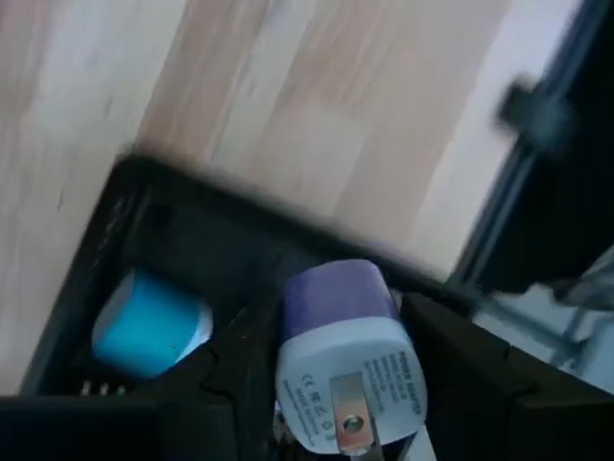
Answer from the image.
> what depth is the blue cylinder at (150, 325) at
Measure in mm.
~151 millimeters.
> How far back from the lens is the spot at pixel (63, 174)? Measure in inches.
~6 inches.
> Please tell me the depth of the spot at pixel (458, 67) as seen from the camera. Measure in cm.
~21 centimeters.
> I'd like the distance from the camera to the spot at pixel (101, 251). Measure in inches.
~6 inches.
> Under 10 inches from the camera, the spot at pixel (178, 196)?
Yes.
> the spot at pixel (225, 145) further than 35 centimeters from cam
No.
